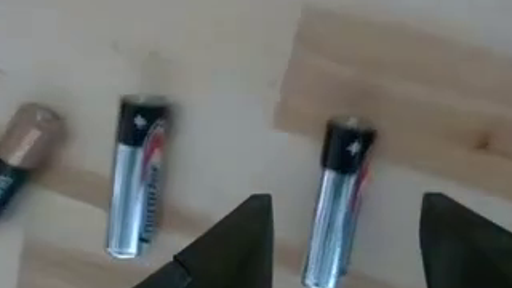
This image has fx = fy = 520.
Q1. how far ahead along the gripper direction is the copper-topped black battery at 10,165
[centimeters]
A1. 5.2 centimeters from the fingertips.

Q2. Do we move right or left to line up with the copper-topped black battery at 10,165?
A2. Pretty sure it's left.

